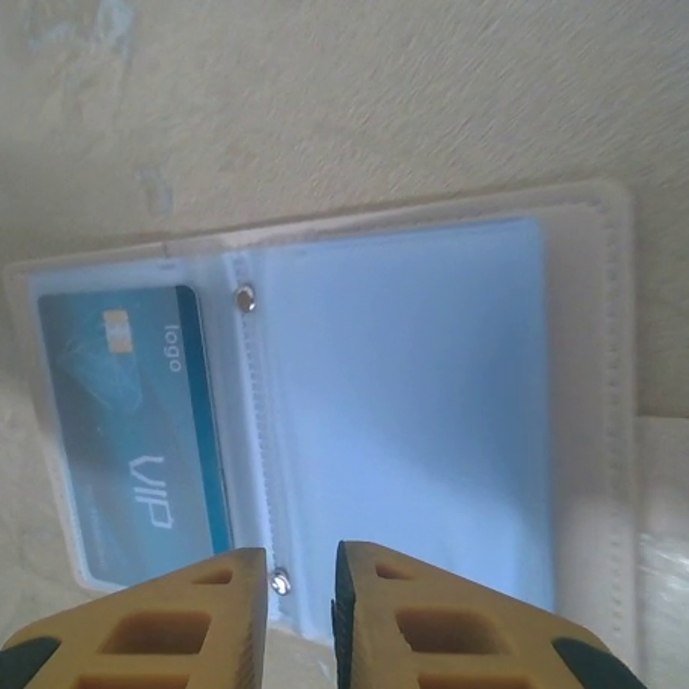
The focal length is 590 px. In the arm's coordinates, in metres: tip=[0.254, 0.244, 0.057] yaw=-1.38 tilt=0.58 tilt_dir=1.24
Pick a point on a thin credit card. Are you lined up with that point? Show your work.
Thin credit card: pixel (127, 349)
Where the gripper would land: (400, 481)
Error right in the picture: about -0.072 m
Error up in the picture: about 0.024 m
Picture right, in the arm's axes = (cos(yaw), sin(yaw)) = (cos(-1.38), sin(-1.38)) = (0.190, -0.982)
Picture up, in the arm's axes = (-sin(yaw), cos(yaw)) = (0.982, 0.190)
Move = error right * picture right + error up * picture up = -0.072 * (0.190, -0.982) + 0.024 * (0.982, 0.190) = (0.010, 0.075) m
Target = tip + move = (0.254, 0.244) + (0.010, 0.075) = (0.264, 0.319) m
Length of the move = sqrt(0.010^2 + 0.075^2) = 0.076 m
Lined up (within 0.02 m)? 0.076 >= 0.02, so no
